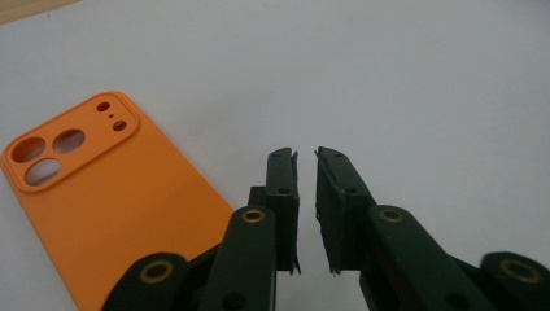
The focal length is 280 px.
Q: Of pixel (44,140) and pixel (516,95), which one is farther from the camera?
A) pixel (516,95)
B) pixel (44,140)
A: A
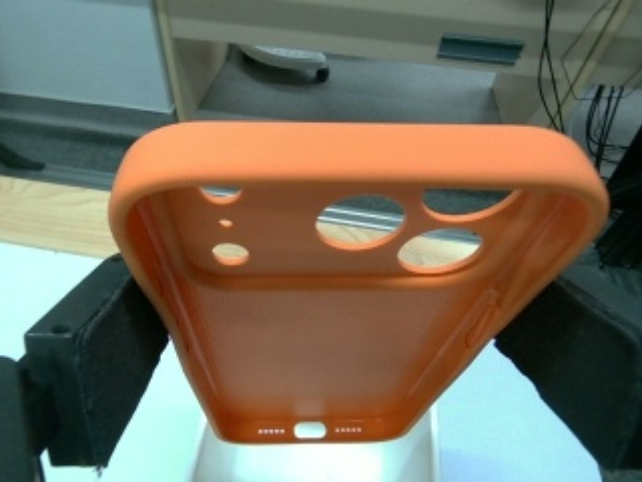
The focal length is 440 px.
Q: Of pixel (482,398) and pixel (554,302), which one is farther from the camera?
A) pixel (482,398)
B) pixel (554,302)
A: A
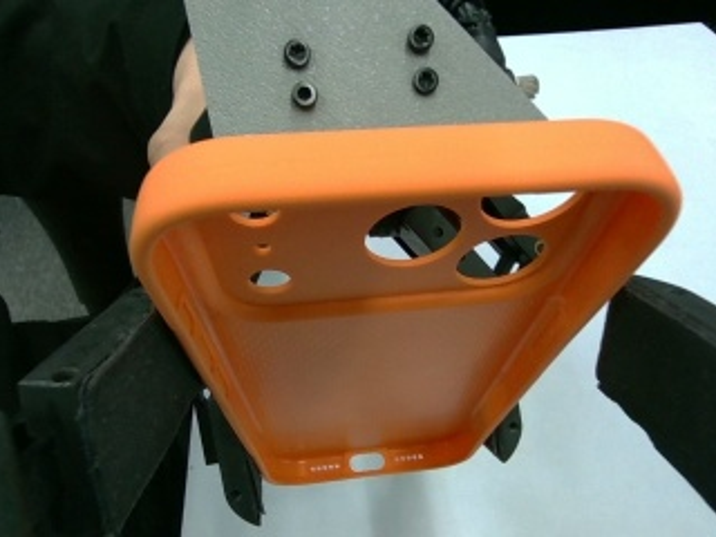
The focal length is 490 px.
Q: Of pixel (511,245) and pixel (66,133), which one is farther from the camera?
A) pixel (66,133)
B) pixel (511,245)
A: A
